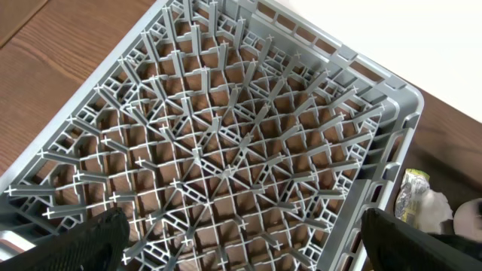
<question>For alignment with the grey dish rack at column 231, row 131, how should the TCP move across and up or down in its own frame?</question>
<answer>Shift 20 mm to the left and 112 mm down.</answer>
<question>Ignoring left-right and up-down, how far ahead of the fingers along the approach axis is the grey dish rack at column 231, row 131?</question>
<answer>I'd say 324 mm.</answer>
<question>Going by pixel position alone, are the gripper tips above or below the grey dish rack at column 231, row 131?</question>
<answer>In the image, the gripper tips are below the grey dish rack at column 231, row 131.</answer>
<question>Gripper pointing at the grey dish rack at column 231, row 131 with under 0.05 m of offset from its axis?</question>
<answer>No</answer>
